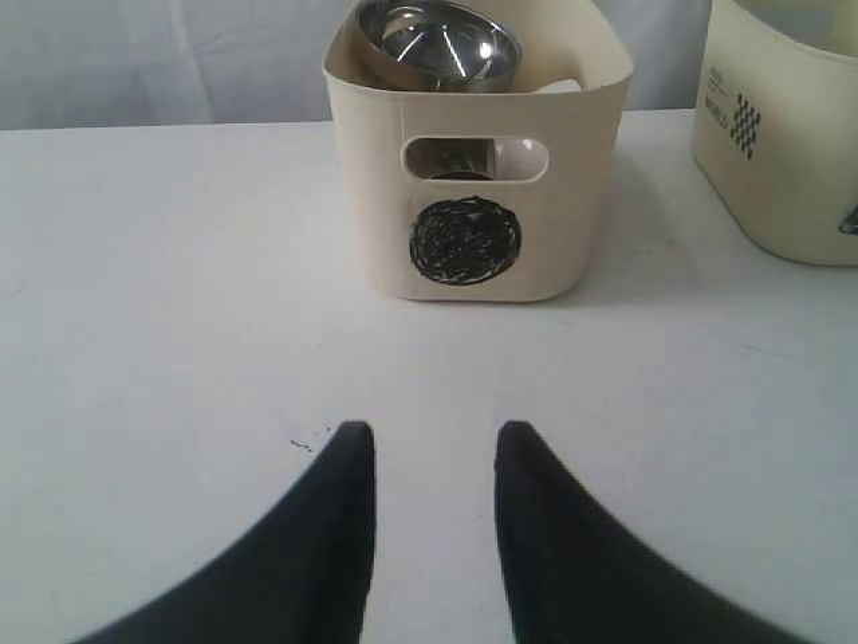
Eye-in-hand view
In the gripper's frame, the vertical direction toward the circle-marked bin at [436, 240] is down.
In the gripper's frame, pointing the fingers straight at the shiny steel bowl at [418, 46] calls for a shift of 7 millimetres left and 70 millimetres up.
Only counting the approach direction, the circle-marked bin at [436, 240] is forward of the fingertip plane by 264 millimetres.
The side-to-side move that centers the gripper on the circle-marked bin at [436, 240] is 4 millimetres right.
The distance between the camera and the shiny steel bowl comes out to 479 millimetres.
